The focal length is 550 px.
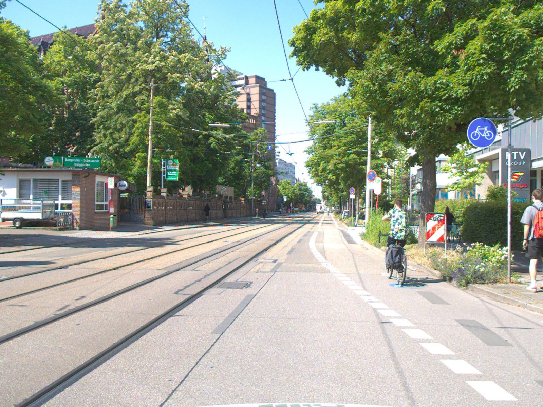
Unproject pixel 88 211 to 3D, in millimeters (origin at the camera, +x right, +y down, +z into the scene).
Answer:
(-11127, 468, 33344)

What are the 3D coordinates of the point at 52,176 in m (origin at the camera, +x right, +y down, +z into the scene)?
(-13.05, -1.55, 32.67)

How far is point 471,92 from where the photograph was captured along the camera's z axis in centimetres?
1193

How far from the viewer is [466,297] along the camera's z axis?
961 centimetres

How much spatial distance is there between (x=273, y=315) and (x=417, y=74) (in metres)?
8.88

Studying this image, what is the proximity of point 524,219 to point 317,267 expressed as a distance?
17.6ft

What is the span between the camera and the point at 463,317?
7.65 m

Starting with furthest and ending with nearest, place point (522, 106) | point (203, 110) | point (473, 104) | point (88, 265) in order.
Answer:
point (203, 110)
point (88, 265)
point (473, 104)
point (522, 106)

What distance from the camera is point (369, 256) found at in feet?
59.8

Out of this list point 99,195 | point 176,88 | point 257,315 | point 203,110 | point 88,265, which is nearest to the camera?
point 257,315

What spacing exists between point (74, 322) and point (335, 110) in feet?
163

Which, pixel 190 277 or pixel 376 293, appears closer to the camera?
pixel 376 293

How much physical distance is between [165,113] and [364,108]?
114 ft

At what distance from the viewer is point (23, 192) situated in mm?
33137

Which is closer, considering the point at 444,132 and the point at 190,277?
the point at 190,277

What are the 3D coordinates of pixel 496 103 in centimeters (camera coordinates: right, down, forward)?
(534, -227, 1300)

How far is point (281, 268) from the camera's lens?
13.7 m

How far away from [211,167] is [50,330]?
201 feet

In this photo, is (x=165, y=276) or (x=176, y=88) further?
(x=176, y=88)

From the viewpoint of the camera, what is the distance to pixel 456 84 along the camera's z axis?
38.7ft

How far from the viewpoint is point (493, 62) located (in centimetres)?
1068

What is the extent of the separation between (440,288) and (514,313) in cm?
274

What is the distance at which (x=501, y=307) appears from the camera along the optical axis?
8642 millimetres
